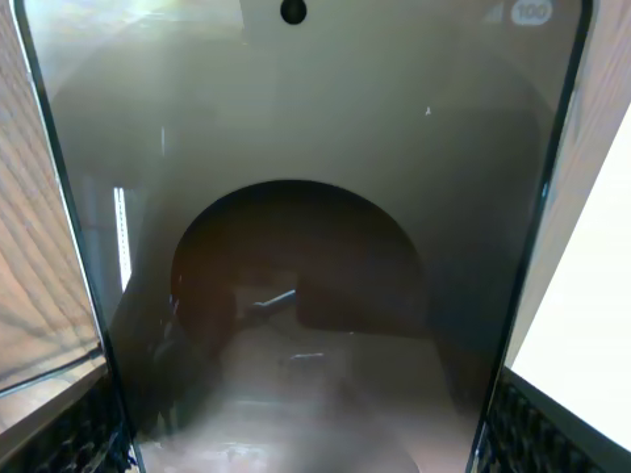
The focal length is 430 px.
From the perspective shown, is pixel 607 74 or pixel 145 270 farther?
pixel 607 74

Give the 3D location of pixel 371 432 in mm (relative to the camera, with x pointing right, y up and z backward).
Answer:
(13, -46, -100)

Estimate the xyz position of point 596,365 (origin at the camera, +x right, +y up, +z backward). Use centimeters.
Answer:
(39.3, -18.1, -59.2)

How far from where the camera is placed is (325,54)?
0.218 feet

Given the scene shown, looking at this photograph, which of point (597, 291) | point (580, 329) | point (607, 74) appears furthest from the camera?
point (580, 329)

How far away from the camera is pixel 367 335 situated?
0.297ft

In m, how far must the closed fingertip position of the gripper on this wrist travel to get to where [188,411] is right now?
0.03

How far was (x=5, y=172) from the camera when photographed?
206mm

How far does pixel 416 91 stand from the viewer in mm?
69

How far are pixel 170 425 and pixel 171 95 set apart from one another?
0.07 m

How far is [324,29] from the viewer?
0.212 feet

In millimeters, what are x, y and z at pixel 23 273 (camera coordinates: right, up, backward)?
(-168, -22, -243)

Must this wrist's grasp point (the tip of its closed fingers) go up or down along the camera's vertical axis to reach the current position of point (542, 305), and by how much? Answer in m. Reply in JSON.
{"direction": "down", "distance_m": 0.071}

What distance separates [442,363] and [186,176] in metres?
0.07

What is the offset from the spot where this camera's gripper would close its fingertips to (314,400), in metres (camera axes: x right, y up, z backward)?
(0.001, -0.004, -0.003)

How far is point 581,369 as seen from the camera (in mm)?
622

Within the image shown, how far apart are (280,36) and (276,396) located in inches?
2.94

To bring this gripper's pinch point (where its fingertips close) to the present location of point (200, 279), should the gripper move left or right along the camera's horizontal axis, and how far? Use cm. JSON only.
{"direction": "left", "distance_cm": 2.2}

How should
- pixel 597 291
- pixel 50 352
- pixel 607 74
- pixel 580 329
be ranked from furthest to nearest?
pixel 580 329 → pixel 597 291 → pixel 607 74 → pixel 50 352

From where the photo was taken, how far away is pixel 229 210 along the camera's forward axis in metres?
0.08

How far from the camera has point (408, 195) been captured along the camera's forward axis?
77 millimetres

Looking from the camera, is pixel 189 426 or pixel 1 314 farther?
pixel 1 314

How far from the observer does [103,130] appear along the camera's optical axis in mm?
72

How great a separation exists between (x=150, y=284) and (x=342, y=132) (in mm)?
48

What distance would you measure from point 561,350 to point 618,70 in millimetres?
433
